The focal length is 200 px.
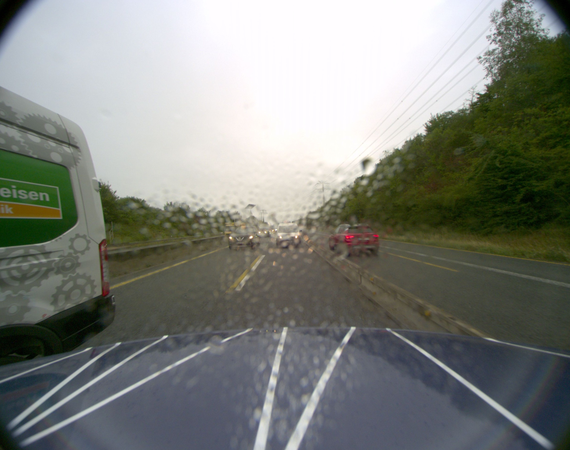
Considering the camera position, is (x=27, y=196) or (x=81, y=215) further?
(x=81, y=215)

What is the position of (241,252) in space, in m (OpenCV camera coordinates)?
(-2.93, 1.69, 13.23)

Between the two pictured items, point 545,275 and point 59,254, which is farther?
point 545,275

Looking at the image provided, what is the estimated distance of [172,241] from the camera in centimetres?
4165

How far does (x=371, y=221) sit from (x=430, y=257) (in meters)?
22.4

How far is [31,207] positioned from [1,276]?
56 cm

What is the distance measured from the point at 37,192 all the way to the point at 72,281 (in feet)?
2.76

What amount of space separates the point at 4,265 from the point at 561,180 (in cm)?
1689

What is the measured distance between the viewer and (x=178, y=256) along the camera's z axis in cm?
1117

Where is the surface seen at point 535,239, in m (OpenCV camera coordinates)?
(12.37, 0.63, 9.93)

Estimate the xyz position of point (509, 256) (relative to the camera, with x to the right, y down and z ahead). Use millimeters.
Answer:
(9451, 1229, 8459)

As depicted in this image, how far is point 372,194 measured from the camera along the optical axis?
3473 centimetres

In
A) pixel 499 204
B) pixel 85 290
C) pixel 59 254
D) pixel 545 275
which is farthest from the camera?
pixel 499 204

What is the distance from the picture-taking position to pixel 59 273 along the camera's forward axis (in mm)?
1803

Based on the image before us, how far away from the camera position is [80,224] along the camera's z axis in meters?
2.03

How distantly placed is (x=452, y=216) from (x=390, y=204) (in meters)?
10.1

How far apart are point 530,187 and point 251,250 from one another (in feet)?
53.7

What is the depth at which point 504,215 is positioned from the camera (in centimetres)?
1149

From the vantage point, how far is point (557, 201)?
9.89 meters

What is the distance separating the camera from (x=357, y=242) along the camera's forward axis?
25.2 ft

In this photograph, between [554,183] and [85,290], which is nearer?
[85,290]

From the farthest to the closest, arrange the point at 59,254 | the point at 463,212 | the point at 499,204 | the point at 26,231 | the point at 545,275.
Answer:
the point at 463,212, the point at 499,204, the point at 545,275, the point at 59,254, the point at 26,231

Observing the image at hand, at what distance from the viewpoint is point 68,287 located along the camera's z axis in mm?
1886
